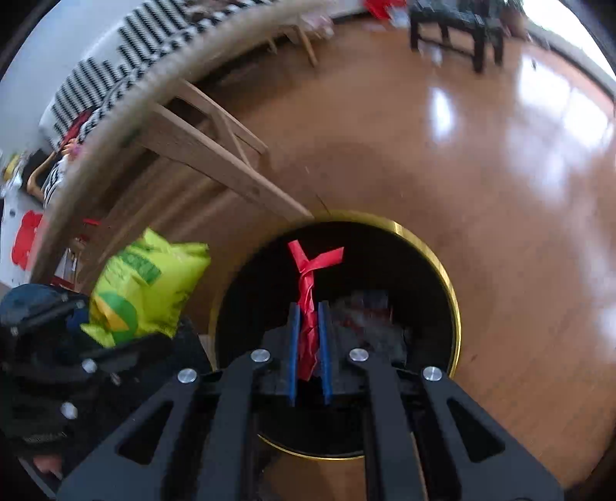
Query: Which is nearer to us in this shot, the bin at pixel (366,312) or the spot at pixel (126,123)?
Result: the spot at pixel (126,123)
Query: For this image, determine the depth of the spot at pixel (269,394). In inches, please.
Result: 2.6 inches
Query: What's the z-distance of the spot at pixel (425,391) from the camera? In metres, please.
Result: 0.062 metres
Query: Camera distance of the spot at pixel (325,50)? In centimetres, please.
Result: 101.5 centimetres
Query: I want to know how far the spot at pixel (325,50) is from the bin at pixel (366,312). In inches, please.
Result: 57.2 inches
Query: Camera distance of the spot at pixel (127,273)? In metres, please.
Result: 0.102 metres
